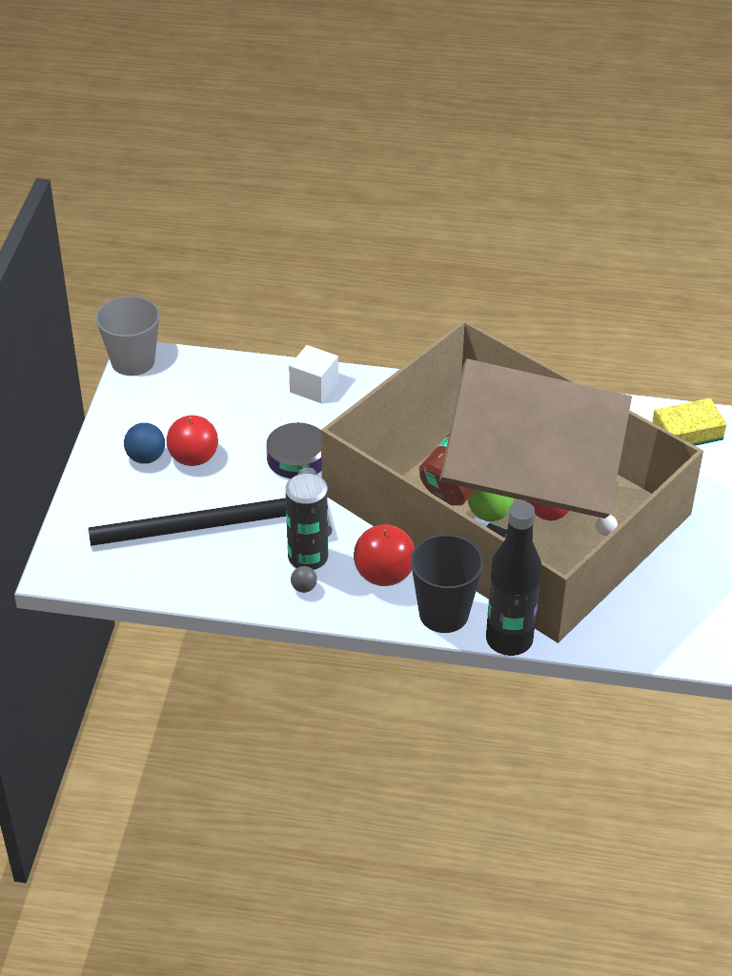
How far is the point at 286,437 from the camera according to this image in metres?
2.45

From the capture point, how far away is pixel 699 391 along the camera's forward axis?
3596 millimetres

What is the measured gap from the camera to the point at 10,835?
8.817 ft

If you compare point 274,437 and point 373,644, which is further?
point 274,437

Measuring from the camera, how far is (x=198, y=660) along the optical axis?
3.10 metres

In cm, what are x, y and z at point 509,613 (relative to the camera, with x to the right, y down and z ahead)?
(17.5, 15.3, 216.6)

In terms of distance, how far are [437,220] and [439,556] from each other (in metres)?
1.88

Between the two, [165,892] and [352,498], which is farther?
[165,892]

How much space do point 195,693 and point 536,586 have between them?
1053 mm

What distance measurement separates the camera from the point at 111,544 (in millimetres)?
2352

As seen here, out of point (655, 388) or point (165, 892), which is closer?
point (165, 892)

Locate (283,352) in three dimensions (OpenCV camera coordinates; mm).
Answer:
(-170, -281, 3674)

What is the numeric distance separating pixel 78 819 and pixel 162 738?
20.3 centimetres

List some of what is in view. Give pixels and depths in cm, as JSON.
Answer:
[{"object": "cup", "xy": [130, 333], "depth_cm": 261.4}, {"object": "ball", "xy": [144, 443], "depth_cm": 242.0}]

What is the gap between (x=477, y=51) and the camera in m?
4.49

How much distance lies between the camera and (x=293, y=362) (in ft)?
8.31

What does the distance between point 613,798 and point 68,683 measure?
0.91 m

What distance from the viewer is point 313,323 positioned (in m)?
3.74
